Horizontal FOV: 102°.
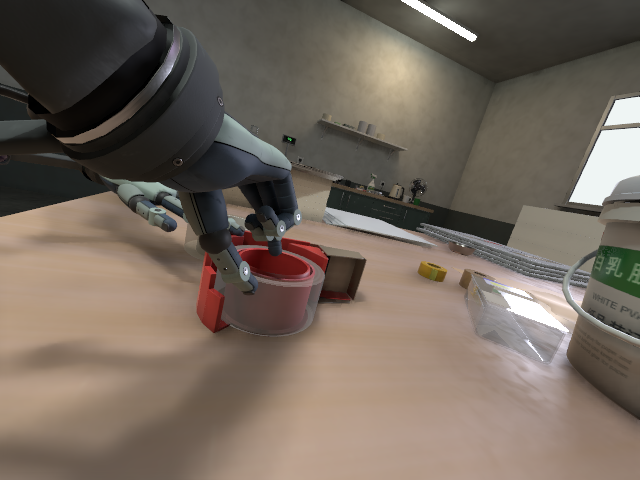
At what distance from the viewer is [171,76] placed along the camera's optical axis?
3.33 inches

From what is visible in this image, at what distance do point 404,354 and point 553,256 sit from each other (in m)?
1.734

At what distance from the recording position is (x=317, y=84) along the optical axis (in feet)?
10.920

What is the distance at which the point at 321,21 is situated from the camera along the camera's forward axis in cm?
314.6

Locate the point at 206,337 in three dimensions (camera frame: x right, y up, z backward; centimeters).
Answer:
(-8.8, -7.5, -20.2)

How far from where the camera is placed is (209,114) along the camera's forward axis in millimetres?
100

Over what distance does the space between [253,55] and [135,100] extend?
3711mm

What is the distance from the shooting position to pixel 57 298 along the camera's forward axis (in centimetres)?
20.1

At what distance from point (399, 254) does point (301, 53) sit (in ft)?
11.145

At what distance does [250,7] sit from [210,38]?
568 millimetres

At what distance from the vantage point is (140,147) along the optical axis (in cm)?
8.7

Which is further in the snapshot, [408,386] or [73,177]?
[73,177]

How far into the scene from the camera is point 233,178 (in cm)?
12.7

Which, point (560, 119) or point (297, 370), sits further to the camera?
point (560, 119)

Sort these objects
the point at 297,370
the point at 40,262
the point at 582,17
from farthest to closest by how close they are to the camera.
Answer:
the point at 582,17 → the point at 40,262 → the point at 297,370

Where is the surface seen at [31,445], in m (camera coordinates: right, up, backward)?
(-0.122, -0.087, -0.110)

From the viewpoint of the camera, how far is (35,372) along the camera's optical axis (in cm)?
14.1

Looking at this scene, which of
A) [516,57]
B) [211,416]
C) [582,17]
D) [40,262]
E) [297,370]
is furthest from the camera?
[516,57]

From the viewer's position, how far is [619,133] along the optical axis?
2.594 m

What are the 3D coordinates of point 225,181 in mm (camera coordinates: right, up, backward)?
(-45, 28, -125)

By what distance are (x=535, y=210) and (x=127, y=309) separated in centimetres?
203.0

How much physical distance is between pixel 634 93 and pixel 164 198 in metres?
4.143

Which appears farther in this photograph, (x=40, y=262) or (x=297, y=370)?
(x=40, y=262)
